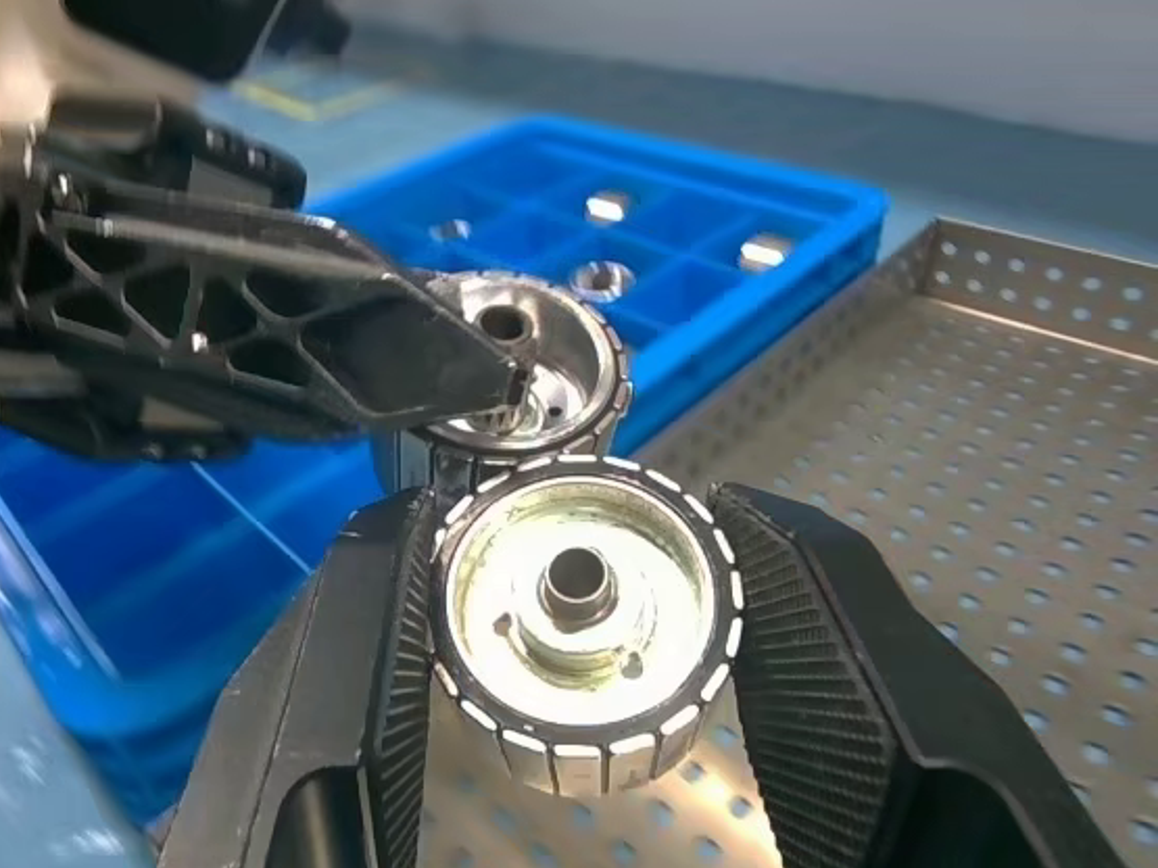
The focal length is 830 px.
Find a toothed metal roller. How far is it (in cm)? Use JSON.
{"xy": [585, 610], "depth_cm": 8.5}
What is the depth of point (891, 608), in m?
0.070
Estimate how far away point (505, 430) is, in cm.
11.2
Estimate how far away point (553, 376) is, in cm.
11.1
